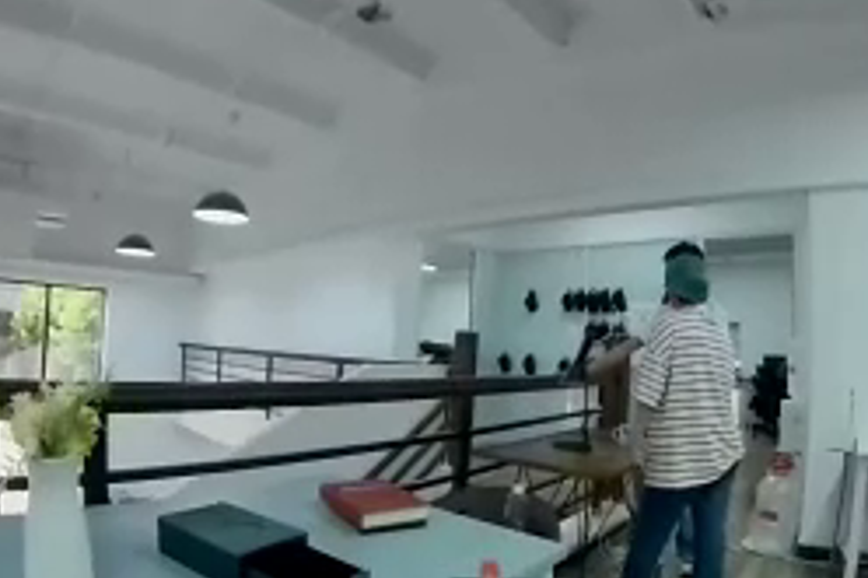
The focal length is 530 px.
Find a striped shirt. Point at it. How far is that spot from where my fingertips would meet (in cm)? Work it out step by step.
Where the fingertips would meet: pixel (511, 570), depth ≈ 11.0 cm
Striped shirt: pixel (684, 373), depth ≈ 194.9 cm
Forward = object depth − fingertip depth = 194.9 − 11.0 = 183.9 cm
Right of the fingertips ≈ 79.6 cm
Down from the fingertips ≈ 12.1 cm
Straight-line distance = √(forward² + right² + down²) = √(183.9² + 79.6² + 12.1²) = 200.8 cm
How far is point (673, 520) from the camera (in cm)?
200.9
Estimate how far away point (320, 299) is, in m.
5.85
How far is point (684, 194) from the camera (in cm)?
334.4
